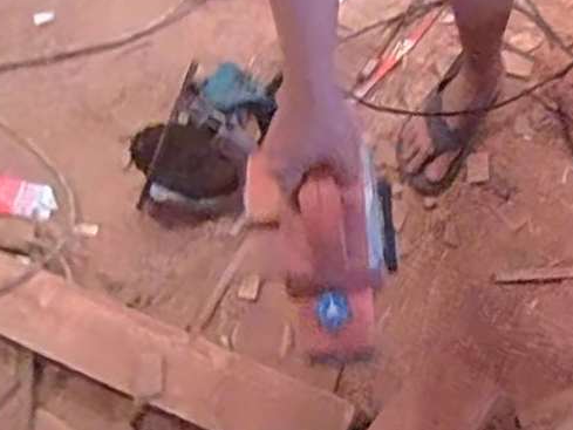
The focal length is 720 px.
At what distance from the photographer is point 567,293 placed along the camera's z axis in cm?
105.6

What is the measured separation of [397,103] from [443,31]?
16.5 cm

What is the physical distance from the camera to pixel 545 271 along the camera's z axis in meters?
1.086

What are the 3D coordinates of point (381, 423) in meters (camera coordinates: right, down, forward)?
(0.135, 0.292, 0.998)

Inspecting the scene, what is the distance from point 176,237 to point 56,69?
1.415ft

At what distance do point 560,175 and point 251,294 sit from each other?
0.549m

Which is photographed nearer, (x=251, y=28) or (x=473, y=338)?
(x=473, y=338)

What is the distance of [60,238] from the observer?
130.3 cm

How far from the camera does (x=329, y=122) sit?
2.004 feet

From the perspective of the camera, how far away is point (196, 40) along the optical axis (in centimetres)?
138.1

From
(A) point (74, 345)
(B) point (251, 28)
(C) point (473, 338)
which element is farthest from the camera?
(B) point (251, 28)

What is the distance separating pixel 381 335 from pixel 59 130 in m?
0.720

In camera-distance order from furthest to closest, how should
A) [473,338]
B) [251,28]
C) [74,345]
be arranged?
[251,28] → [74,345] → [473,338]

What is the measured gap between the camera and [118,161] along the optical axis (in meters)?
1.353

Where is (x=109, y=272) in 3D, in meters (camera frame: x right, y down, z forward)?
(-0.285, 0.096, 1.270)

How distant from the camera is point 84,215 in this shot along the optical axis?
1321 mm

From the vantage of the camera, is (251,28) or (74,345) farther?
(251,28)

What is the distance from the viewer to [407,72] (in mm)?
1279

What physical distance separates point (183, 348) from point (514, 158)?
61.6 centimetres

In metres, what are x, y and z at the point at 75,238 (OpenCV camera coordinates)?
(-0.347, 0.040, 1.303)

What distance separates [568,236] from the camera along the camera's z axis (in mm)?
1103

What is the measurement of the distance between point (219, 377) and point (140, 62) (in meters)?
0.635
